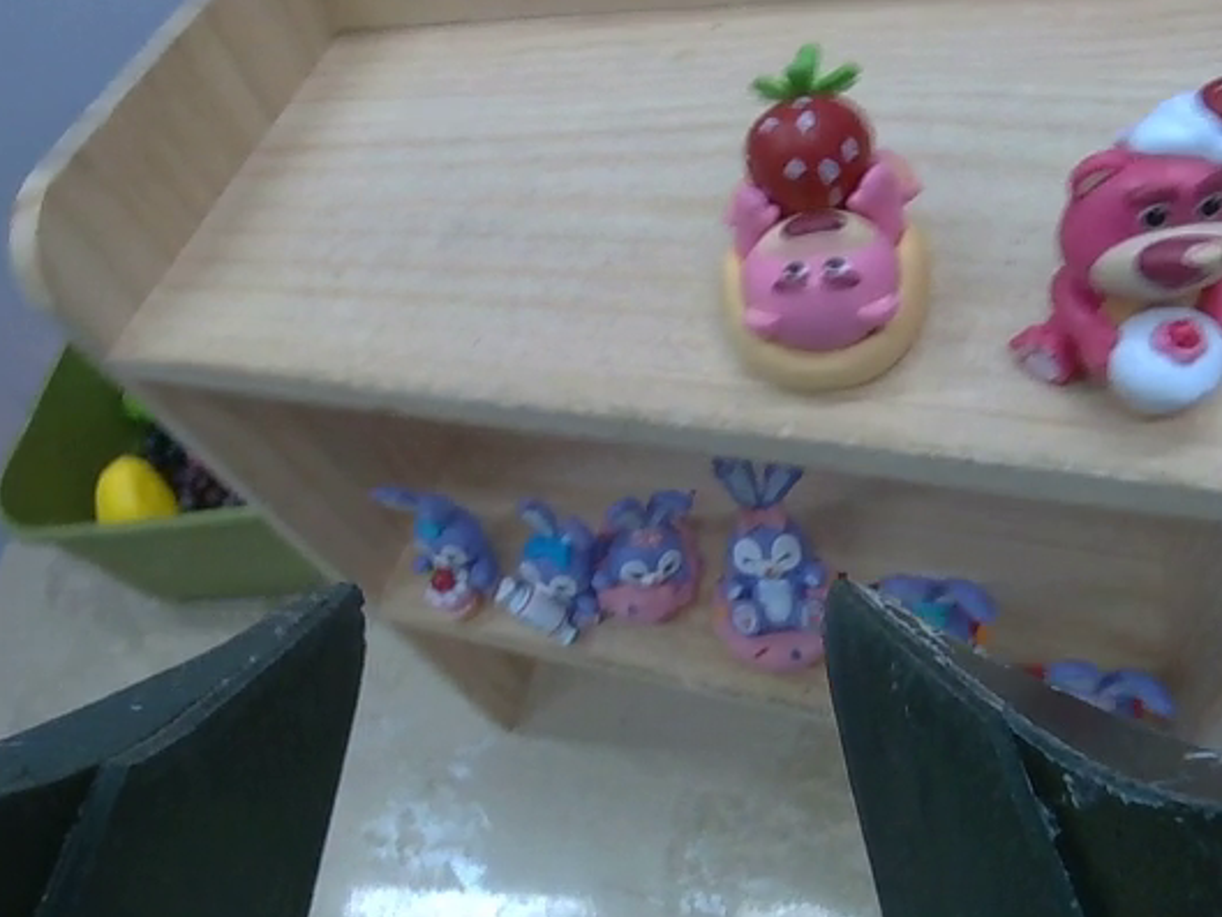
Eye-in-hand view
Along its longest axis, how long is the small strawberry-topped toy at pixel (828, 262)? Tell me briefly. I make the small strawberry-topped toy at pixel (828, 262) about 2.9 inches.
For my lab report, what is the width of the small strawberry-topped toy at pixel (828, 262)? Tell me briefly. I'd say 1.7 inches.
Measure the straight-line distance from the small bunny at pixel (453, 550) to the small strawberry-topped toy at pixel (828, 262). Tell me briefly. Close to 11.2 inches.
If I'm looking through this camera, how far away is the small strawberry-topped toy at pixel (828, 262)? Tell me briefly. Estimated at 8.1 inches.
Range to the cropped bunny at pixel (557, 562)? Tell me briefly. Estimated at 16.4 inches.
